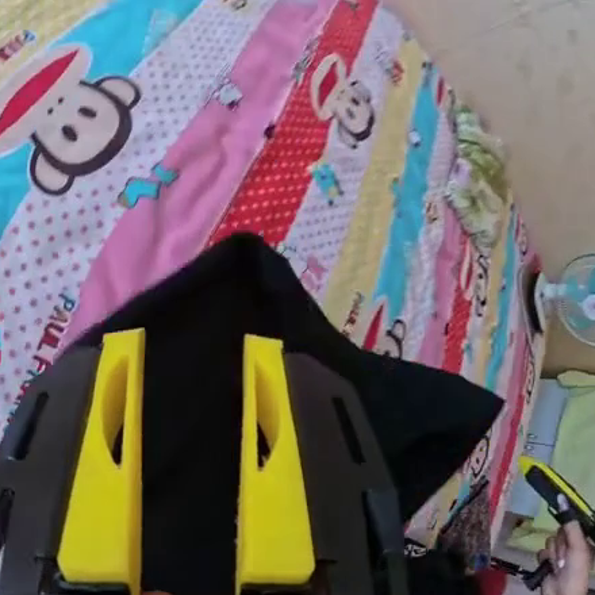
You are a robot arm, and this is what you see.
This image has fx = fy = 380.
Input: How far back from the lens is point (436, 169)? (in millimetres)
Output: The camera is 1060 mm from point (436, 169).
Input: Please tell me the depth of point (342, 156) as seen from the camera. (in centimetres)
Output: About 76.5 cm.
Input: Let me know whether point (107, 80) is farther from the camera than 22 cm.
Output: Yes
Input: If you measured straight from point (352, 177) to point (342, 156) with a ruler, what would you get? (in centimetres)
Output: 4.7 cm
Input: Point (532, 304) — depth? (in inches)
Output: Close to 60.5 in.
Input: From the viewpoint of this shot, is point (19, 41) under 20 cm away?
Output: No
